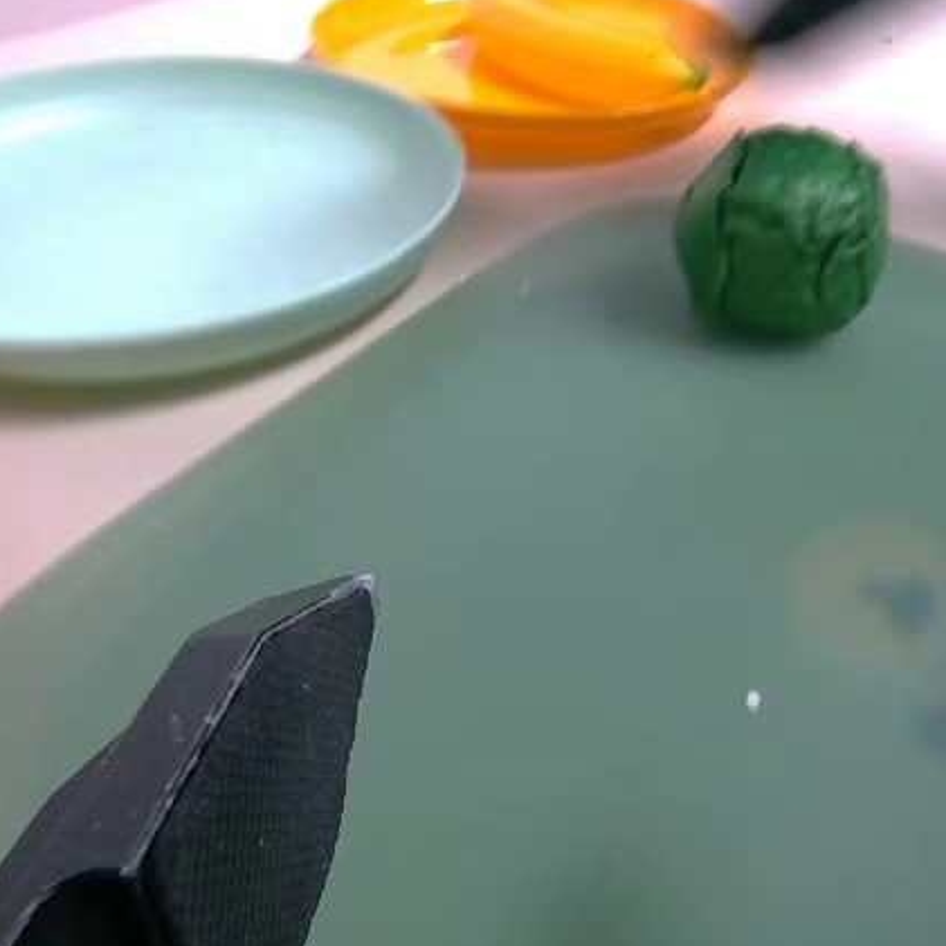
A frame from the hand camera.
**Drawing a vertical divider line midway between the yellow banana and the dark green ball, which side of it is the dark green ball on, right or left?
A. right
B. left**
A

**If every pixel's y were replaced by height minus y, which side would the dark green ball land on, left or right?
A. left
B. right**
B

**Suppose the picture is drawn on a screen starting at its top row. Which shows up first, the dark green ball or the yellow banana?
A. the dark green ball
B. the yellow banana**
B

